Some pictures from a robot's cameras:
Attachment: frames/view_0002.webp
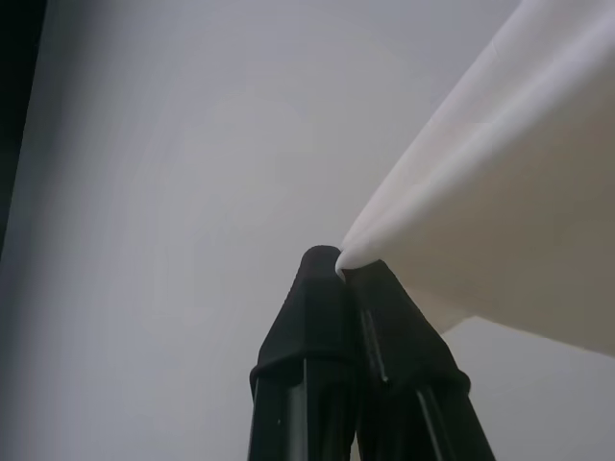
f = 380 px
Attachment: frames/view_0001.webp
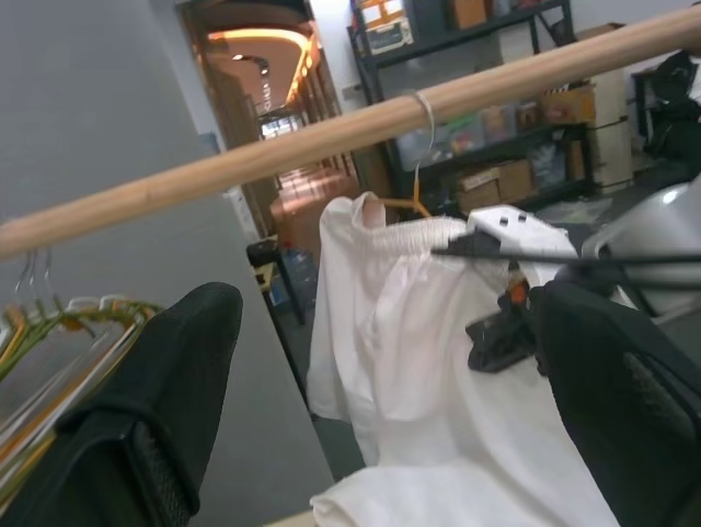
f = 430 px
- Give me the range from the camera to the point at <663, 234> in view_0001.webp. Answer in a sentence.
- The scene depth at the point at <663, 234> in view_0001.webp is 8.5 in.
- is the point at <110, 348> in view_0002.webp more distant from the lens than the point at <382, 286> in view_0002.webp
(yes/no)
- Yes.
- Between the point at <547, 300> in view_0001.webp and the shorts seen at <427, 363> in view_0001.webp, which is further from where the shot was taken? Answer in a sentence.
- Between the shorts seen at <427, 363> in view_0001.webp and the point at <547, 300> in view_0001.webp, the more distant from the lens is the shorts seen at <427, 363> in view_0001.webp.
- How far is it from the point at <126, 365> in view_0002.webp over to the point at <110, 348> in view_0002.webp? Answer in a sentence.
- The direct distance between the point at <126, 365> in view_0002.webp and the point at <110, 348> in view_0002.webp works out to 2.4 in.
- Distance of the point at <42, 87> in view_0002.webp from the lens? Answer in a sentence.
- Relative to the camera, the point at <42, 87> in view_0002.webp sits at a depth of 36.7 in.
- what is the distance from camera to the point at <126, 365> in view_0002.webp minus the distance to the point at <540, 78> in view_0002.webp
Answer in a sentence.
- Taking the point at <540, 78> in view_0002.webp as the reference, the point at <126, 365> in view_0002.webp is farther away by 28.6 in.
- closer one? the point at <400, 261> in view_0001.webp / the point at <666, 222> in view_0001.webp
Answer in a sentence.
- Between the point at <400, 261> in view_0001.webp and the point at <666, 222> in view_0001.webp, the lens is nearest to the point at <666, 222> in view_0001.webp.
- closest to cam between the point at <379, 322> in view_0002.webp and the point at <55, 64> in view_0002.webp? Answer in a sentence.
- Out of the point at <379, 322> in view_0002.webp and the point at <55, 64> in view_0002.webp, closest to the camera is the point at <379, 322> in view_0002.webp.
